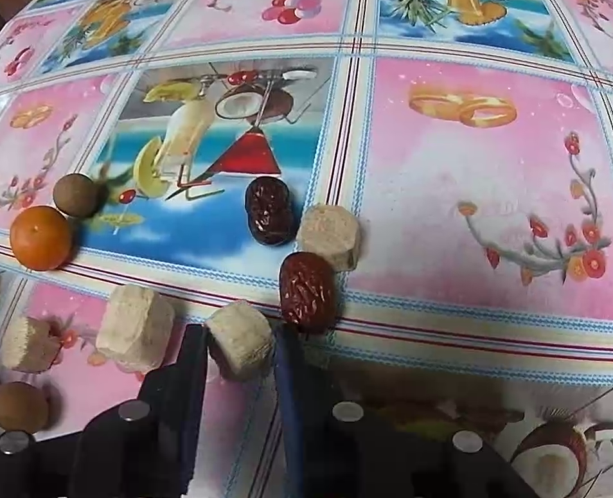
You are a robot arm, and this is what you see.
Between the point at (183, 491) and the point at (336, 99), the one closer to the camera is the point at (183, 491).
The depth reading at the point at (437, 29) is 20 centimetres.
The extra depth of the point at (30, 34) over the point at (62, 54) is 4 centimetres.
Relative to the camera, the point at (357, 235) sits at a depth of 14 centimetres.
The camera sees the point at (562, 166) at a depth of 15 centimetres.
